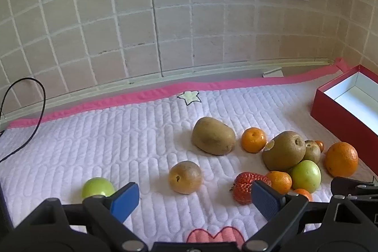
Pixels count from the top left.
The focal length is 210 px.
Distance, the small green apple located at 97,187 to the brown round fruit located at 185,177? I need it in cm.
Answer:
11.8 centimeters.
Would you mind estimating how wide the brown round fruit located at 185,177 is? I need it in cm.
Answer:
4.7 centimeters.
depth of the brown round fruit located at 185,177
I need it in cm.
Answer:
26.6 centimeters.
Give me the range from the camera to the small green apple located at 97,187. I need it in cm.
Answer:
25.1 centimeters.
